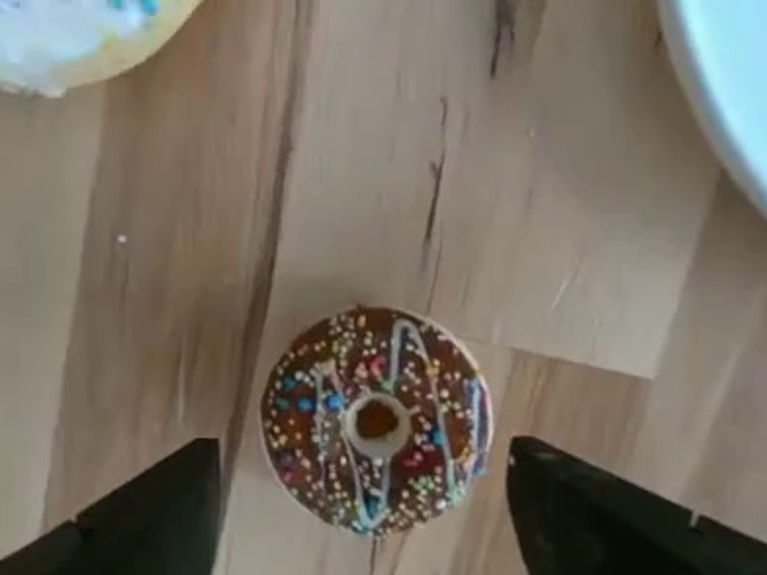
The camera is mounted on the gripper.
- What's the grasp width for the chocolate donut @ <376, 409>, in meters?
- About 0.045 meters
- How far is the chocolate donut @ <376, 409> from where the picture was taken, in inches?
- About 5.0 inches
